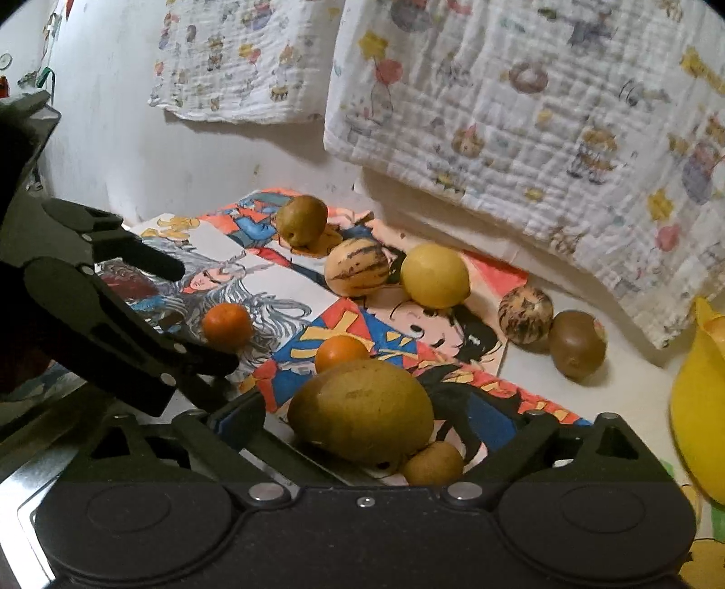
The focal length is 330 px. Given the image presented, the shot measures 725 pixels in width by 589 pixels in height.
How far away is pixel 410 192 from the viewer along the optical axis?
0.341m

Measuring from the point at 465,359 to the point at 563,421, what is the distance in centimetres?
9.1

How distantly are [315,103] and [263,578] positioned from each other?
1.406ft

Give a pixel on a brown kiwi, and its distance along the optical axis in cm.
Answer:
(577, 344), 23.5 cm

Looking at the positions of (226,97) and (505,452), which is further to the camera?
(226,97)

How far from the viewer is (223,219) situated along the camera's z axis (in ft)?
1.193

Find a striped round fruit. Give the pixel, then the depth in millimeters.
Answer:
(525, 314), 254 millimeters

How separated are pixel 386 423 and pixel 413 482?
37 millimetres

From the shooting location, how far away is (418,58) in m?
0.249

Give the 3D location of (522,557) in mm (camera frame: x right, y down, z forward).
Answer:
(23, 37, 37)

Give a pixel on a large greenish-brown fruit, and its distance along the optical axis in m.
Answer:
[362, 410], 0.146 m

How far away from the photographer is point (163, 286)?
0.254 meters

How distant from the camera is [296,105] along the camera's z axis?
0.348 metres

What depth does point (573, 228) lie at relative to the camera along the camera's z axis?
0.265m

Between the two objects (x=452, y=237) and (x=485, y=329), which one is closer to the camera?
(x=485, y=329)

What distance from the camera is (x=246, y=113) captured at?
403 mm

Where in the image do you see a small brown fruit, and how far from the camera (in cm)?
(432, 461), 15.1 cm

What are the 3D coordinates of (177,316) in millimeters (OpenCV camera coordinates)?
(-145, 3, 232)

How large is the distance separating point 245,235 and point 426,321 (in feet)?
0.703

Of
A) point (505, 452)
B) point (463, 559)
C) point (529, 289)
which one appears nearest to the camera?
point (463, 559)

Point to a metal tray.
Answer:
(27, 512)

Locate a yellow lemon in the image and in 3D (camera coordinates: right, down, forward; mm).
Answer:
(434, 275), at (56, -30, 275)

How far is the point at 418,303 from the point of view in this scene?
0.993ft
